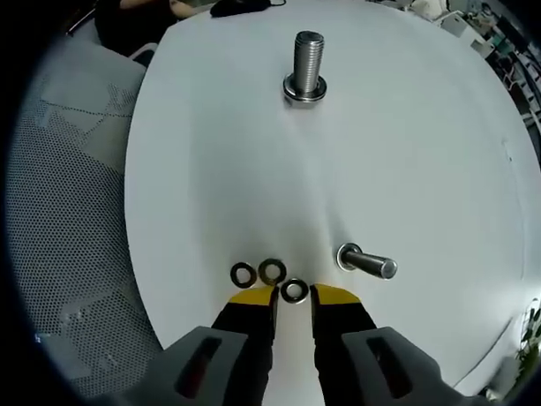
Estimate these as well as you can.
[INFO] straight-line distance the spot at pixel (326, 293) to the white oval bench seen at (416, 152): 15.1 cm
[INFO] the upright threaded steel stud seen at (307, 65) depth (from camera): 10.1 cm
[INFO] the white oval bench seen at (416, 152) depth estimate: 13.1 cm
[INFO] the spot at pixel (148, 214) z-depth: 14.6 cm
